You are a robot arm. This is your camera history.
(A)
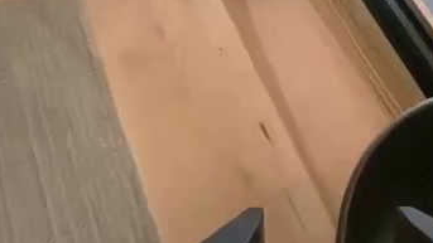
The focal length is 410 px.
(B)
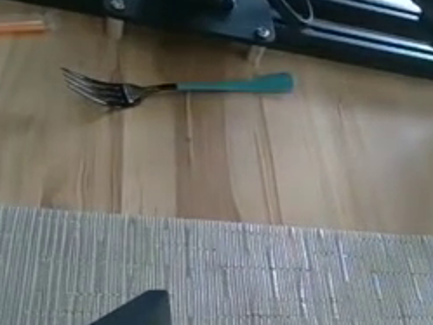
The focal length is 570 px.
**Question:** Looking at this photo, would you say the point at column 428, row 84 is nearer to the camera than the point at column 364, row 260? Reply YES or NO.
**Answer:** NO

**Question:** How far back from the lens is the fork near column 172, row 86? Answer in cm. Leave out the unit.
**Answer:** 40.7

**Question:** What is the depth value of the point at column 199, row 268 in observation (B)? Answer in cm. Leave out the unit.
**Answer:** 31.9

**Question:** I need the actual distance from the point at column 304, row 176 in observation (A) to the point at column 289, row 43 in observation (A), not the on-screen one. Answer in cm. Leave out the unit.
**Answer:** 9.2

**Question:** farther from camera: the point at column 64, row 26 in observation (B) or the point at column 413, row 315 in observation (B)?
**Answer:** point at column 64, row 26 in observation (B)

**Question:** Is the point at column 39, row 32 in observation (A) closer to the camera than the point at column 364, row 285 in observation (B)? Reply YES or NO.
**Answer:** YES

